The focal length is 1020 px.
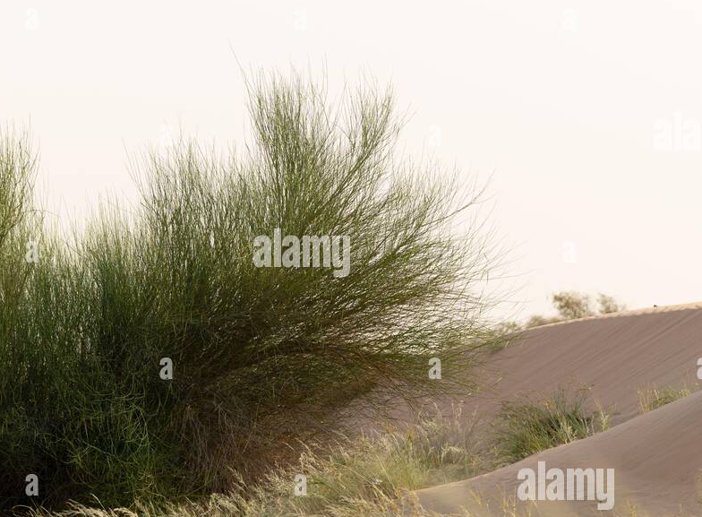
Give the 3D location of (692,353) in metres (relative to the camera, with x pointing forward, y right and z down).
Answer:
(27.43, 9.05, 2.53)

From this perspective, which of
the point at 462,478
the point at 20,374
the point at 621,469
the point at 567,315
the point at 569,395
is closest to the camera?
the point at 20,374

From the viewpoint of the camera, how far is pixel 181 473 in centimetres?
1122

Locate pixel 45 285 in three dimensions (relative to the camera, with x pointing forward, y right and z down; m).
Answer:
(11.77, -3.58, 0.31)

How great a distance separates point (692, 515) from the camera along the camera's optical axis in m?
11.1

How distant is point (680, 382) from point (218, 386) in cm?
1595

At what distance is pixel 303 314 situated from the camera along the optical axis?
1163 centimetres

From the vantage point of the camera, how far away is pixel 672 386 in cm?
2375

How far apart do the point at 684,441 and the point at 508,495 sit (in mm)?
2636

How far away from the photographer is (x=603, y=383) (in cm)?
2768

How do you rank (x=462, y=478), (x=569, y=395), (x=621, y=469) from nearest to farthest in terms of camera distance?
(x=621, y=469), (x=462, y=478), (x=569, y=395)

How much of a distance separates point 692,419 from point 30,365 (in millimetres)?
8700

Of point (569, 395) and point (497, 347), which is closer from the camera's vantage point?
point (497, 347)

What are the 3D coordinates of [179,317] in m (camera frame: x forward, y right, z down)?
(11.33, -1.92, 0.66)

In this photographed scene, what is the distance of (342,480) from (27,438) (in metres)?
3.97

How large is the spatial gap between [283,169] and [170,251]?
1.63 metres

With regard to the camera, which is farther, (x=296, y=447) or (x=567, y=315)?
(x=567, y=315)

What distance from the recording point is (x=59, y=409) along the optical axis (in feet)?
36.0

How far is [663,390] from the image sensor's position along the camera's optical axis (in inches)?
903

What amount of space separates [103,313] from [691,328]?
2193 centimetres

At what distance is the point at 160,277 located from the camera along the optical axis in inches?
460

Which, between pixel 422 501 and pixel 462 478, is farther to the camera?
pixel 462 478

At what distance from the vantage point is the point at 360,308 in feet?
38.9
